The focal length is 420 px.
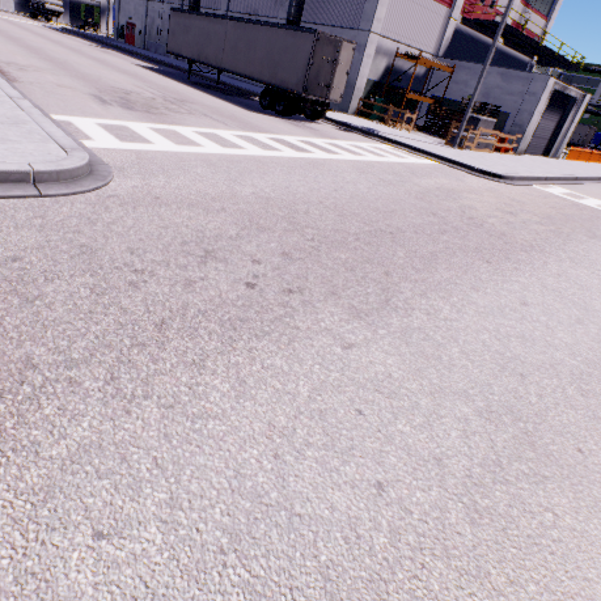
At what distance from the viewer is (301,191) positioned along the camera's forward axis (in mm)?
8992

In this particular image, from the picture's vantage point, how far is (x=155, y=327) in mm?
3857

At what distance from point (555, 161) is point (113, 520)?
36.0 meters

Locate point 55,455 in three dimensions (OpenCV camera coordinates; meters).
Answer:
(-1.51, 0.94, 2.60)

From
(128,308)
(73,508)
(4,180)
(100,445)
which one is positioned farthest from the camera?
(4,180)

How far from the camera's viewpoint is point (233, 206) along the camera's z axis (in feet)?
23.6

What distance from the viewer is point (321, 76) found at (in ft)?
60.9

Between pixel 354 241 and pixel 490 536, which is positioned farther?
pixel 354 241

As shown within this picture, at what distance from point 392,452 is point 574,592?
1247 millimetres

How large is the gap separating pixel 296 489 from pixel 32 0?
267 feet

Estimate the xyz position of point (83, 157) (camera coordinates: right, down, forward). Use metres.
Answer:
(-3.64, -2.39, 6.63)

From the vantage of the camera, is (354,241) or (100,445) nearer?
(100,445)

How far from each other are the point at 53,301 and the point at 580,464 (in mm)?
4818

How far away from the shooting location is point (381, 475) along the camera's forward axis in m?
3.12

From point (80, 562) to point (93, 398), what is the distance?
1.10 metres

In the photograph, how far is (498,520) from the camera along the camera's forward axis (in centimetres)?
307

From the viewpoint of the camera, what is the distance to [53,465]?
8.35ft

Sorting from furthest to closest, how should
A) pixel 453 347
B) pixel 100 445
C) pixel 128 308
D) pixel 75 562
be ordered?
pixel 453 347
pixel 128 308
pixel 100 445
pixel 75 562

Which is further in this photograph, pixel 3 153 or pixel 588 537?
pixel 3 153

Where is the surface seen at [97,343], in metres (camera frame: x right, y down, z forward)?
(-1.71, 0.35, 3.50)

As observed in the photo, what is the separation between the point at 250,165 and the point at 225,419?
26.3ft

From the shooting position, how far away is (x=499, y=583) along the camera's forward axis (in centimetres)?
269

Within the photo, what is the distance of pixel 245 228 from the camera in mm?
6435
